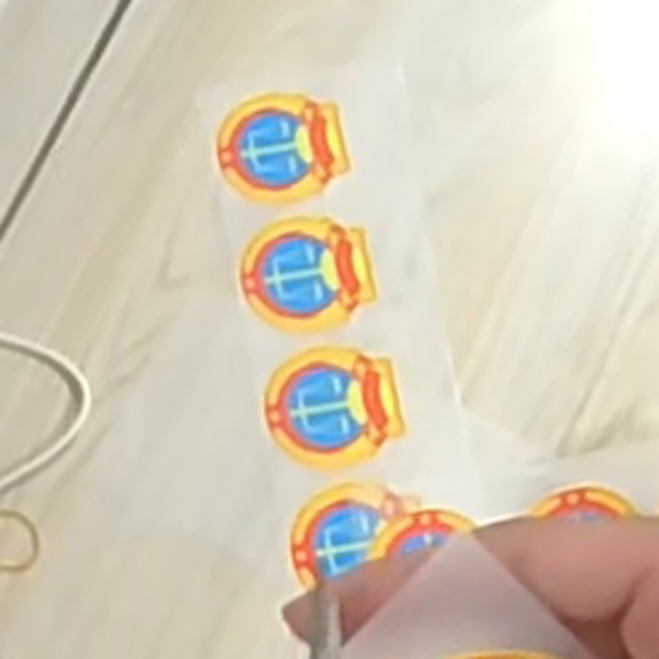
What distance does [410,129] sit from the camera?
84.3 centimetres

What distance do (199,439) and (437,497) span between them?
0.397ft

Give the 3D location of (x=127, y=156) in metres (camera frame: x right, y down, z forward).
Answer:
(-0.107, -0.091, 0.829)

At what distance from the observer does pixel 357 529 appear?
29.99 inches

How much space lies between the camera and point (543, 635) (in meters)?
0.31

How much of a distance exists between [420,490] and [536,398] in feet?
0.25

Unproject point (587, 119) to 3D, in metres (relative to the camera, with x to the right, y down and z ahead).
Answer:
(0.137, -0.111, 0.852)

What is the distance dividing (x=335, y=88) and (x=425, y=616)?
0.58 metres

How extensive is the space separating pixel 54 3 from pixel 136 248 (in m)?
0.16

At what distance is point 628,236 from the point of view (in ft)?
2.72

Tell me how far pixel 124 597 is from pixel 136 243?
185 millimetres

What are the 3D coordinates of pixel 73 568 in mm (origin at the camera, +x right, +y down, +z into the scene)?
(-124, 116, 754)

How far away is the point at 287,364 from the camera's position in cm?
79.1

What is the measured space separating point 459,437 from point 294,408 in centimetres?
8.3

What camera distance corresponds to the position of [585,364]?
80.4cm

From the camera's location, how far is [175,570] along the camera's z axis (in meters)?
0.76

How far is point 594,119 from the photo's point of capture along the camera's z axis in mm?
853

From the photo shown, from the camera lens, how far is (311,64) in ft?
2.80
